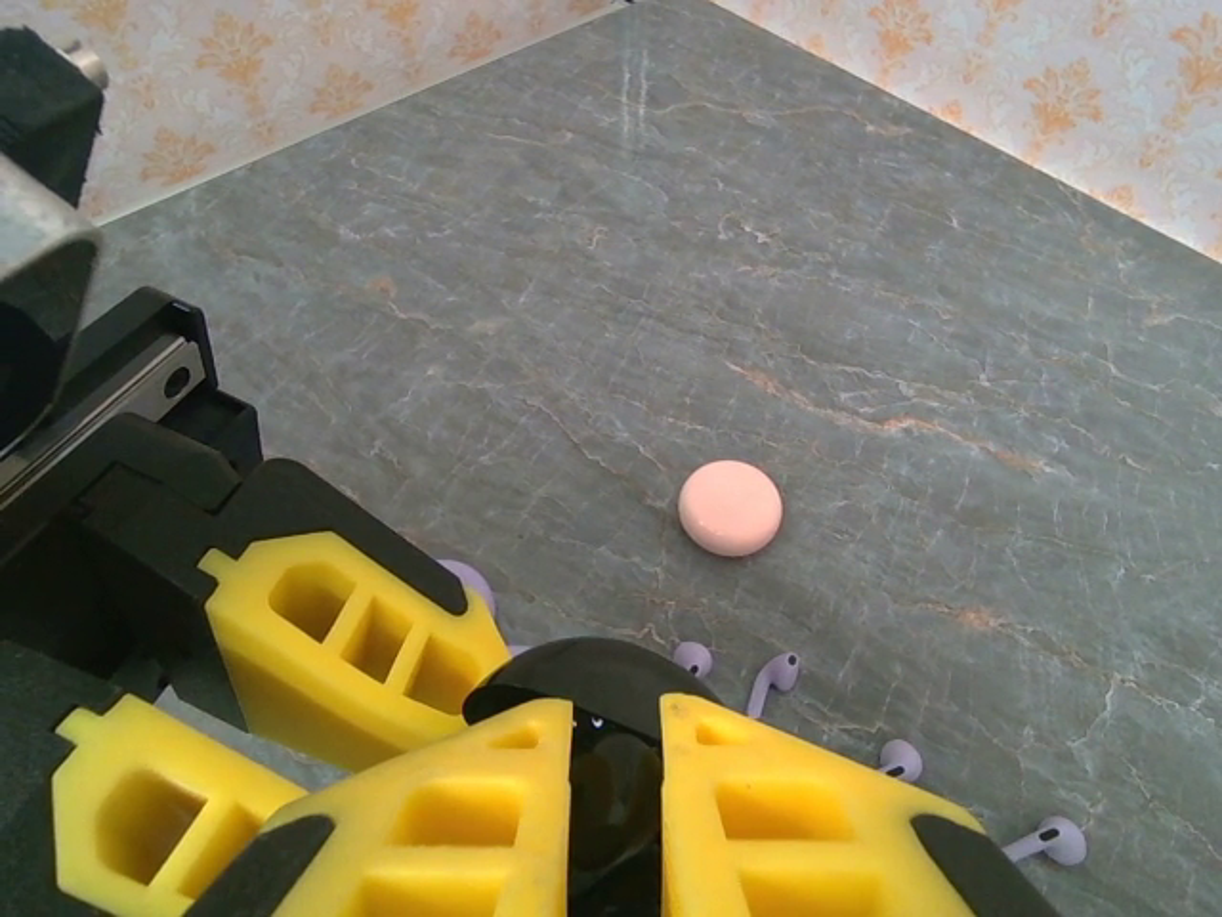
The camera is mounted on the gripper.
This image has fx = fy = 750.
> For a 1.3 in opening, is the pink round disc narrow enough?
Nope.
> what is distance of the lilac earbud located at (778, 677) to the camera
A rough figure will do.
Somewhere near 13 in.
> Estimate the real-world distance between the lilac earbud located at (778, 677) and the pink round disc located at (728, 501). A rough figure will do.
The distance is about 3 in.
